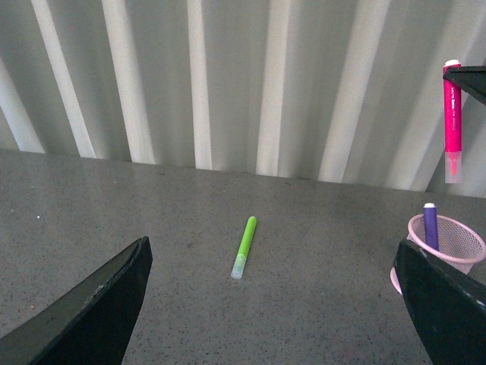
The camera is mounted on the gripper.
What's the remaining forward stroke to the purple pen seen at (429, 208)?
~26.4 cm
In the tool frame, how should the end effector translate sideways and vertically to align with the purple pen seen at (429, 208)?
right: 24.7 cm, down: 16.2 cm
